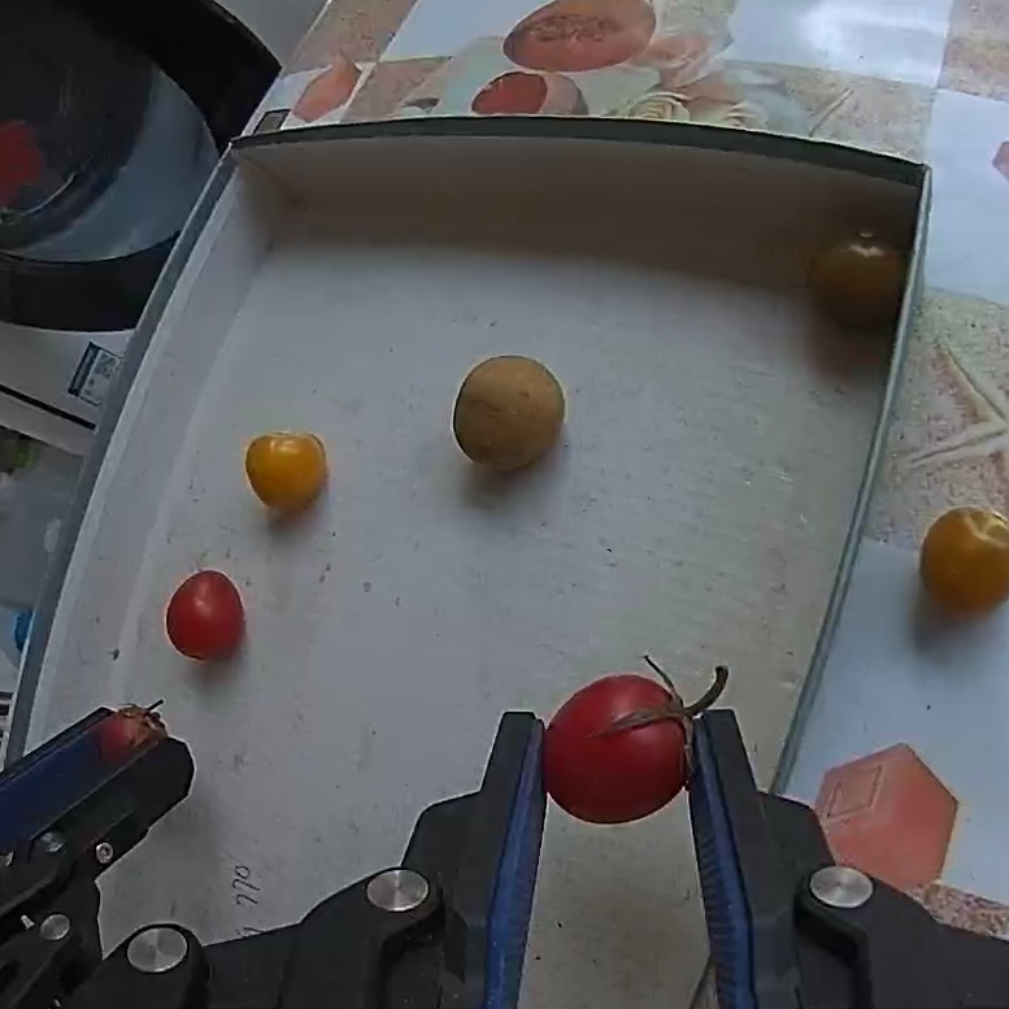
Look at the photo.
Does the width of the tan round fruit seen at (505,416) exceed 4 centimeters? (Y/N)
N

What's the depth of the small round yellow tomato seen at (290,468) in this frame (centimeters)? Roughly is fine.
In camera coordinates, the small round yellow tomato seen at (290,468) has a depth of 19 centimeters.

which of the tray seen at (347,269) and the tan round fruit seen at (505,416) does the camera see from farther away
Between the tray seen at (347,269) and the tan round fruit seen at (505,416), the object deeper in the scene is the tray.

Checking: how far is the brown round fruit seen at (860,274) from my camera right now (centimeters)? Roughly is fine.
The brown round fruit seen at (860,274) sits 15 centimeters from the camera.

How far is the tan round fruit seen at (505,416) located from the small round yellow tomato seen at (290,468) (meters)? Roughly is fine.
The real-world distance between the tan round fruit seen at (505,416) and the small round yellow tomato seen at (290,468) is approximately 0.06 meters.

